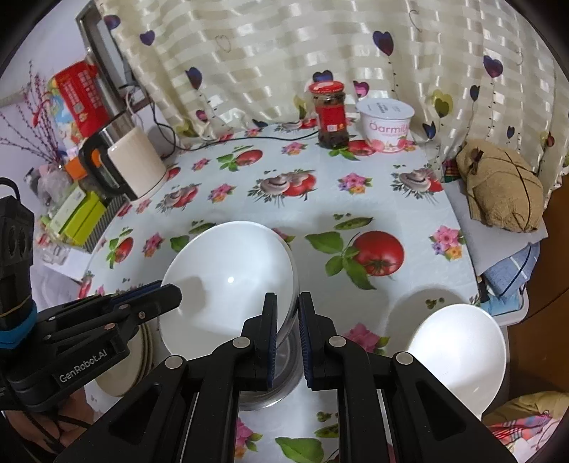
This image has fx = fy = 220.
- distance to the spot at 353,202 minus distance to the spot at 150,310 (centimeters): 18.8
- sensor-to-spot at 303,125 distance (centimeters): 50.1
- the spot at 168,334 depth from viewpoint (centimeters): 13.5
- farthest of the spot at 136,258 and the spot at 169,339: spot at 136,258
- the spot at 203,274 depth from viewpoint (centimeters): 17.6
- direct distance the spot at 136,258–the spot at 169,339 (centimeters): 31.0
